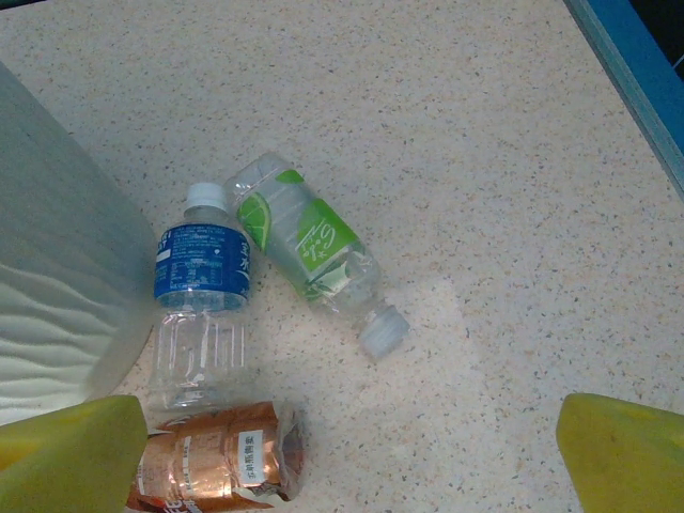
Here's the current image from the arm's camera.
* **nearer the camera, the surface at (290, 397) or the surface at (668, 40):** The surface at (290, 397)
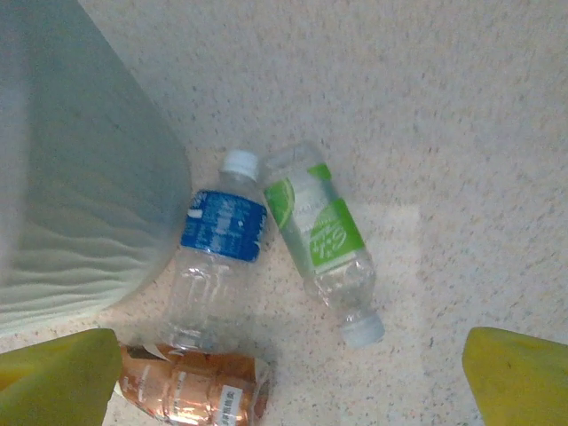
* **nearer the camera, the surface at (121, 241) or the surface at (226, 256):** The surface at (121, 241)
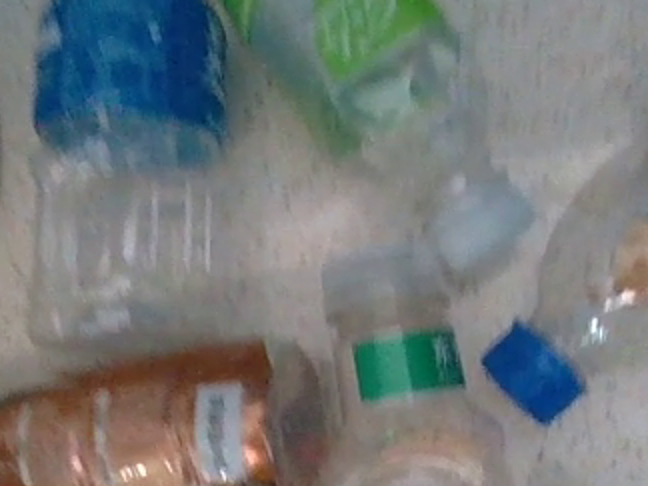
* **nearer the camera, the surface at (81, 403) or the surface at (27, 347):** The surface at (81, 403)
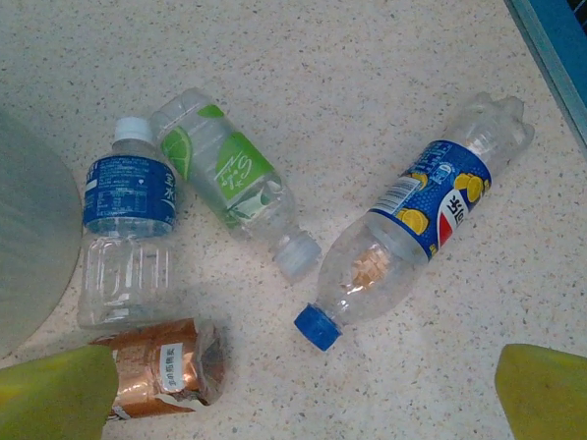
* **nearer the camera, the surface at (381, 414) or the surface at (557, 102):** The surface at (381, 414)
